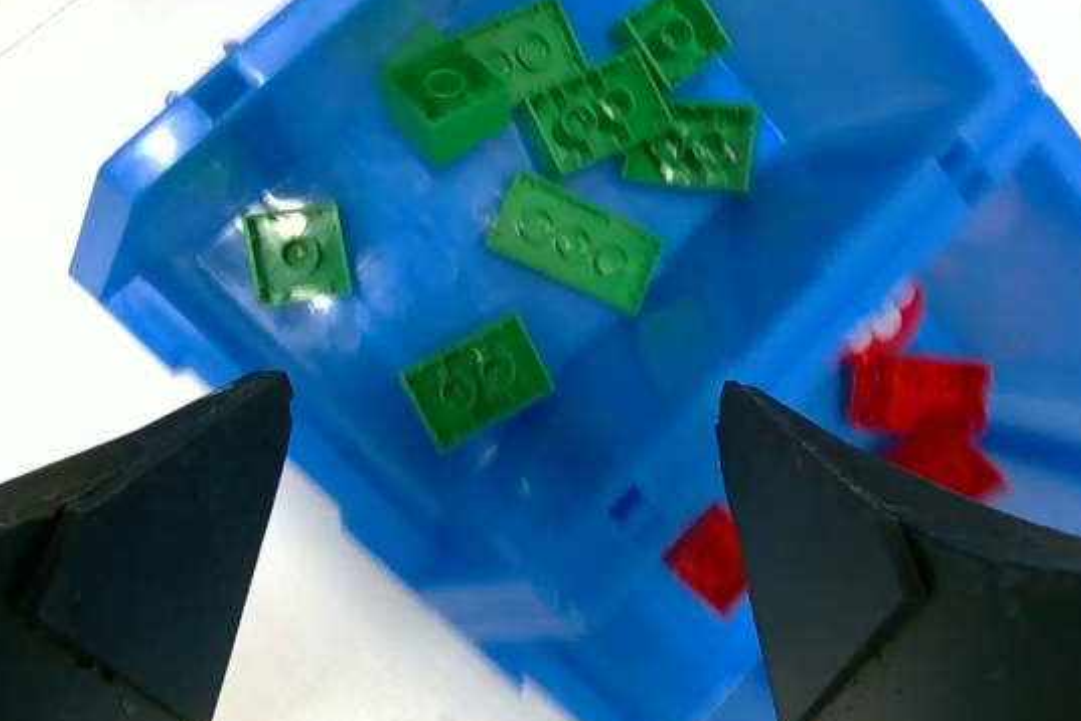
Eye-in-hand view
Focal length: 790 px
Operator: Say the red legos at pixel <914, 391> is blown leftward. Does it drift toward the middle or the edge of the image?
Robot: the middle
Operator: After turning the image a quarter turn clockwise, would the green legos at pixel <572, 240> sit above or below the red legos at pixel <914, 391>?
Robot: above
